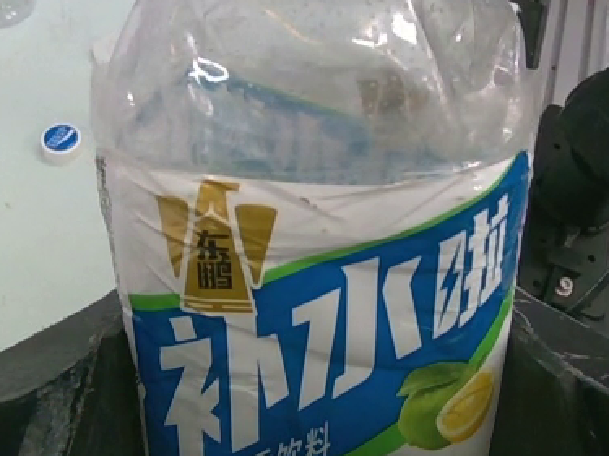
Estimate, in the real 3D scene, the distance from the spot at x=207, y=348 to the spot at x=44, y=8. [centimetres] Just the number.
56.0
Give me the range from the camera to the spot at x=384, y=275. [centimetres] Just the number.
8.2
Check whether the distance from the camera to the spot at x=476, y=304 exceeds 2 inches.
Yep
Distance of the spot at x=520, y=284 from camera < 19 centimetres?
Nope
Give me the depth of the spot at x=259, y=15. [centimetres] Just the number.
8.0
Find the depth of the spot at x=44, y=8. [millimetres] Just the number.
558
